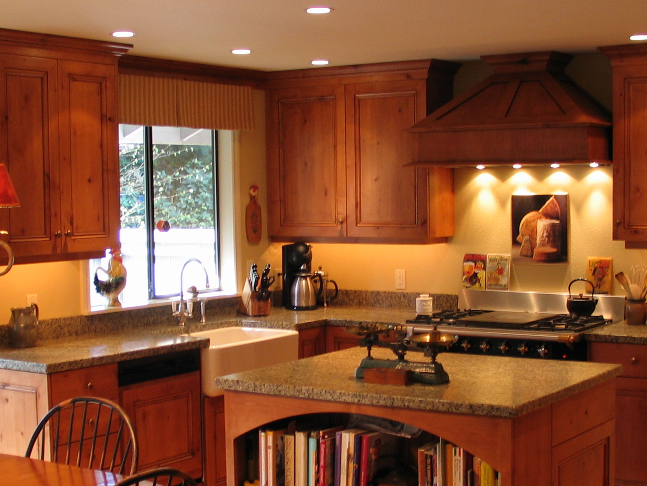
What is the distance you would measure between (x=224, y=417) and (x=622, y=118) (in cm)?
256

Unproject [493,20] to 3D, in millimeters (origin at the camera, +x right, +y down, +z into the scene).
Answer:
(733, -952, 4656)

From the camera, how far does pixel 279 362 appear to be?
5711 millimetres

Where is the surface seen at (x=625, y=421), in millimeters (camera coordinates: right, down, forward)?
(1500, 883, 5231)

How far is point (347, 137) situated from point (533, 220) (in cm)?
119

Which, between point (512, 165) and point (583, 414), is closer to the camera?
point (583, 414)

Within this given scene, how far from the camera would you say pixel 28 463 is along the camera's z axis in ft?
11.3

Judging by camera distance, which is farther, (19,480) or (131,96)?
(131,96)

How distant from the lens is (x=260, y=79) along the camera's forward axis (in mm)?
6486

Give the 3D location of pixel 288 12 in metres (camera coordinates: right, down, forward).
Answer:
(-0.14, -0.93, 4.35)

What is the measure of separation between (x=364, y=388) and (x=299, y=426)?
379 millimetres

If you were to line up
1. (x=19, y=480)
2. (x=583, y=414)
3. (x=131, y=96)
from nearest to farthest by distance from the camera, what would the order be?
(x=19, y=480), (x=583, y=414), (x=131, y=96)

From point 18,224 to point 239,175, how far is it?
197cm

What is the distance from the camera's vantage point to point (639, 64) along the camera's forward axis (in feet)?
18.0

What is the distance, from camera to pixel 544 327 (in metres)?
5.40

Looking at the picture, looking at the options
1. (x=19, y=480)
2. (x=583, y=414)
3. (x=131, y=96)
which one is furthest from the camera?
(x=131, y=96)

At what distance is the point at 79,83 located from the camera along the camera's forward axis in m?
5.02

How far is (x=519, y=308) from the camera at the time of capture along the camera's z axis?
20.3ft

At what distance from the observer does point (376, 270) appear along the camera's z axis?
670 cm

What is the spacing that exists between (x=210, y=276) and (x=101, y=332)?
1032 millimetres

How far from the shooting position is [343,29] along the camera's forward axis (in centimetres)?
482

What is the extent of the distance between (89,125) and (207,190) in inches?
55.0

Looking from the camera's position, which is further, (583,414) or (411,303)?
(411,303)
